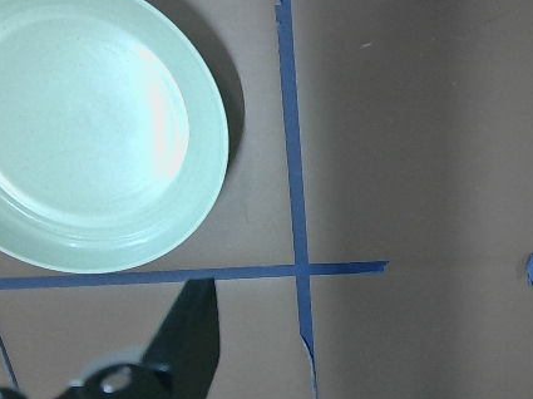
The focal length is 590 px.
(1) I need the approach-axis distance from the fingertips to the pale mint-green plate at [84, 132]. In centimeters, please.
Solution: roughly 22.5 centimeters
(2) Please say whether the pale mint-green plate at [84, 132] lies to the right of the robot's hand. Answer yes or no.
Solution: no
